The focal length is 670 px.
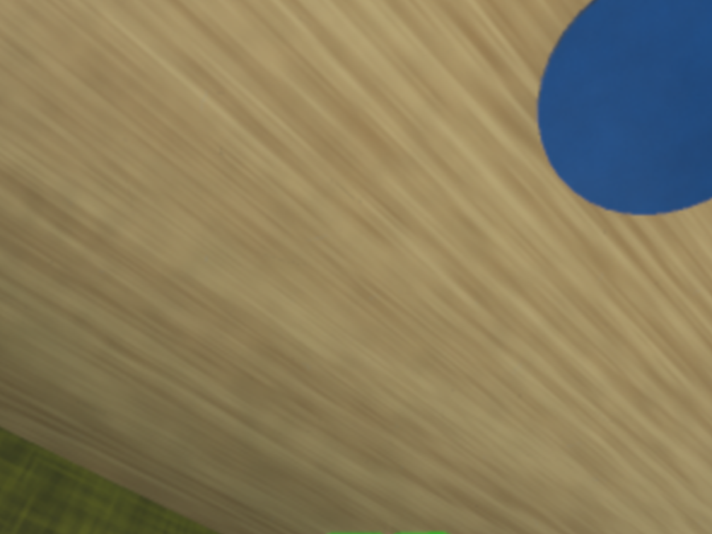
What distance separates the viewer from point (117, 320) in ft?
1.14

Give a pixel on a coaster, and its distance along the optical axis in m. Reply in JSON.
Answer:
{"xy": [669, 88], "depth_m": 0.247}

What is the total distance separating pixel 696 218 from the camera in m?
0.28

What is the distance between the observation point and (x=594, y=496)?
411 mm

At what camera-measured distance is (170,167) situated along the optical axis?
29.4cm
